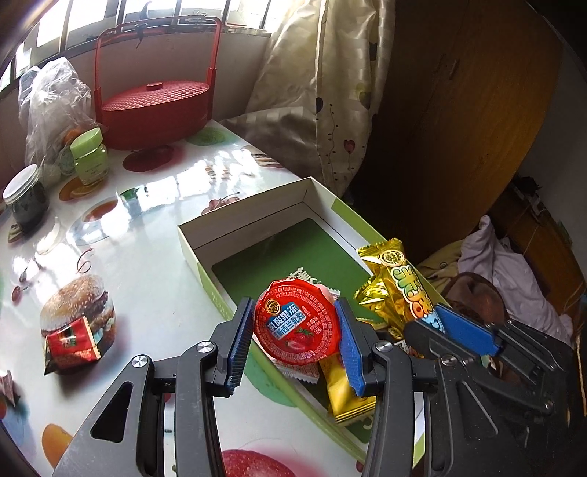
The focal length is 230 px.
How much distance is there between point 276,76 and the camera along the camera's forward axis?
0.513m

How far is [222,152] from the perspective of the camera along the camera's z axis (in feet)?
0.984

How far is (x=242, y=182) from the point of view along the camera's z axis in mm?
262

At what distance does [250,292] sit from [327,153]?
493 mm

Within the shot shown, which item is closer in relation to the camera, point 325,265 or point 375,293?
point 375,293

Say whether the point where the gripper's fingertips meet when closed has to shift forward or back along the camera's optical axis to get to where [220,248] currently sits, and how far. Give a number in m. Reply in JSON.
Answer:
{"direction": "forward", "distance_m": 0.060}

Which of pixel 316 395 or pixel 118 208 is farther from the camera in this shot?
pixel 118 208

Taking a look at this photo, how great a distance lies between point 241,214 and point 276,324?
11.7 cm

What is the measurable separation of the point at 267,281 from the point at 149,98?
33.5 cm

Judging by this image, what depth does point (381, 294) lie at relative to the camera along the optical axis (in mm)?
141

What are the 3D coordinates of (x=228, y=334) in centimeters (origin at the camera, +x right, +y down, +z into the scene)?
(-2.6, 3.7, 8.6)

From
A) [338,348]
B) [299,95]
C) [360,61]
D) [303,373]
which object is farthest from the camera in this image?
[299,95]

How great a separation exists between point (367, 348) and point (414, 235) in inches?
36.14

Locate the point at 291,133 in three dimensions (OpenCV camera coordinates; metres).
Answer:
(0.000, -0.293, 0.530)

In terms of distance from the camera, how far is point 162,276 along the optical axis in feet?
0.539

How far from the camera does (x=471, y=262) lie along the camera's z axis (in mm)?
647

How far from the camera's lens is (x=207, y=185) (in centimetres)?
24.7

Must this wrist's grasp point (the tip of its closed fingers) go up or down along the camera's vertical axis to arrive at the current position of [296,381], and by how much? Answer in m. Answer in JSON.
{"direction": "down", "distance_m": 0.058}

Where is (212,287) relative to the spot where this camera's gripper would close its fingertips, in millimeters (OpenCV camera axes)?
(-49, -9, 3)

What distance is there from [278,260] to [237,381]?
13.1cm

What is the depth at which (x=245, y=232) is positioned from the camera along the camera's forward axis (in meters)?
0.208

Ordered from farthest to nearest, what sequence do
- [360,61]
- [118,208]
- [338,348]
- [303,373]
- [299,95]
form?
[299,95] > [360,61] > [118,208] > [303,373] > [338,348]

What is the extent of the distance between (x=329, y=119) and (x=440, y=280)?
2.125ft

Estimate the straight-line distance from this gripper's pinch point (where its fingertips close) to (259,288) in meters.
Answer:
0.053

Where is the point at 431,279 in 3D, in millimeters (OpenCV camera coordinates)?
(512, 118, 708)

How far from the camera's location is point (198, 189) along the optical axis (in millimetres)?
239

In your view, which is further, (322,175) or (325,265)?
(322,175)
